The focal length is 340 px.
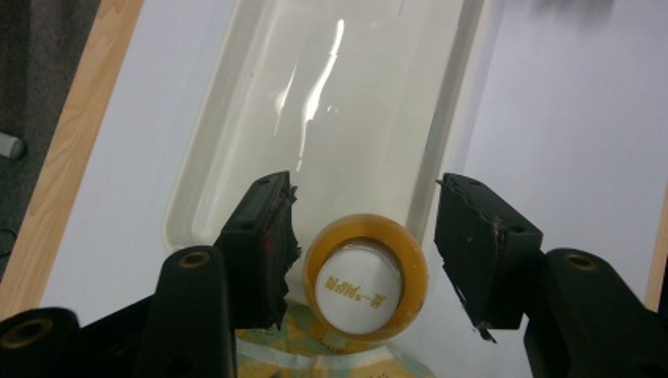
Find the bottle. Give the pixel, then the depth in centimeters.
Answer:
(366, 277), 12.7 centimeters

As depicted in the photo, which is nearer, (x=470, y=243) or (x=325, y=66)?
(x=470, y=243)

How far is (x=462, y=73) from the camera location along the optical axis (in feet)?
0.942

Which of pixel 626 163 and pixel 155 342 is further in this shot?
pixel 626 163

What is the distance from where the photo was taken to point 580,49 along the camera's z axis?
10.82 inches

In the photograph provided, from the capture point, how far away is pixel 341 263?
0.423 feet

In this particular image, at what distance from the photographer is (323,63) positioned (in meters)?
0.309

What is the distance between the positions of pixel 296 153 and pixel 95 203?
207mm

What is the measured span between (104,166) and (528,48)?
402 millimetres

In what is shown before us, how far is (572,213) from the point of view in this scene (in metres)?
0.261

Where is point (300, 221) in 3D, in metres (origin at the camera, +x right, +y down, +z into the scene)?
(-0.029, 0.027, 0.295)

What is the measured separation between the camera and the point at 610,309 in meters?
0.056

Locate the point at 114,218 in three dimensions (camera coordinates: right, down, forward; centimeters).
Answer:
(-21.0, 2.7, 32.5)

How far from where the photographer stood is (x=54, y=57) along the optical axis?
1133 millimetres

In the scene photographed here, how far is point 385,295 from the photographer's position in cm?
12.5

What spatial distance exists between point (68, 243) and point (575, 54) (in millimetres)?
486

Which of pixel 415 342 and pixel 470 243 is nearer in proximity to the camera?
pixel 470 243

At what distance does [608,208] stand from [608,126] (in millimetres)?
64

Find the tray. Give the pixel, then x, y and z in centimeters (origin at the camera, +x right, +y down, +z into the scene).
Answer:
(235,134), at (-9.0, -5.0, 31.4)
